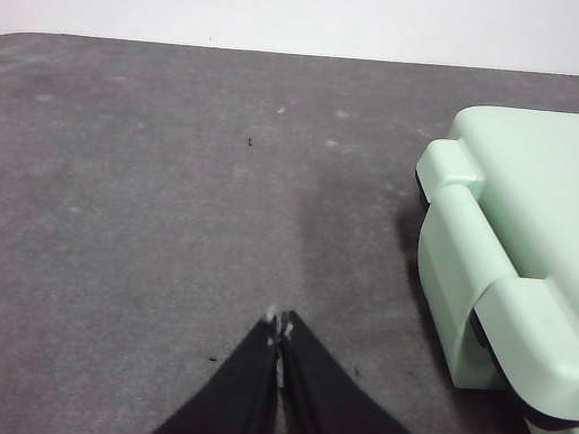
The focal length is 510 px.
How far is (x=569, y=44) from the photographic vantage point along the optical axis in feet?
2.243

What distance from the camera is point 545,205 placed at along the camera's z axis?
23.5 centimetres

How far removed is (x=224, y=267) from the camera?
1.017ft

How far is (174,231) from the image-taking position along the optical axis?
1.098ft

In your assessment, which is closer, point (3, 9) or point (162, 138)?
point (162, 138)

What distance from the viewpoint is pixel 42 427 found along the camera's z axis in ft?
0.706

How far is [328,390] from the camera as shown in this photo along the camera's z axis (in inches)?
3.33

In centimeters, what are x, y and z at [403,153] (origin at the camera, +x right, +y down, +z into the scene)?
(10.3, -5.8, 46.2)

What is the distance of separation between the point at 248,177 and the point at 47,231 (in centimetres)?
15.0

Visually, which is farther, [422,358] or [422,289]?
[422,289]

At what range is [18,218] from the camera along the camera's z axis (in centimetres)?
33.1

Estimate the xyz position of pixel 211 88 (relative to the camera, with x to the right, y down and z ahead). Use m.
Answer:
(-0.085, -0.141, 0.552)

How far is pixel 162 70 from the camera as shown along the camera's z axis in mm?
584

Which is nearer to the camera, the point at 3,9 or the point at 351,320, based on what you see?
the point at 351,320

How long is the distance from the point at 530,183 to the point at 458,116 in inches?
3.47

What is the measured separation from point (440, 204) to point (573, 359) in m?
0.109

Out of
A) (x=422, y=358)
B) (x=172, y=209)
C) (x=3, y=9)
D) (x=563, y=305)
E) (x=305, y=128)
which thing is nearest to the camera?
(x=563, y=305)

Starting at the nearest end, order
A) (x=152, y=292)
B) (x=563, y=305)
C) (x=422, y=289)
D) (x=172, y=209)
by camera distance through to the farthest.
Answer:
1. (x=563, y=305)
2. (x=152, y=292)
3. (x=422, y=289)
4. (x=172, y=209)

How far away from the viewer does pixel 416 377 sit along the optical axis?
0.256 metres

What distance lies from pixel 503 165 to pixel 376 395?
0.438 feet

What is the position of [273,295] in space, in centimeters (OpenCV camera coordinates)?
(-0.9, 4.5, 29.4)

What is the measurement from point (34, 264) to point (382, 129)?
0.335 m

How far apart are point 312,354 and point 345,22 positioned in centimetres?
63.1
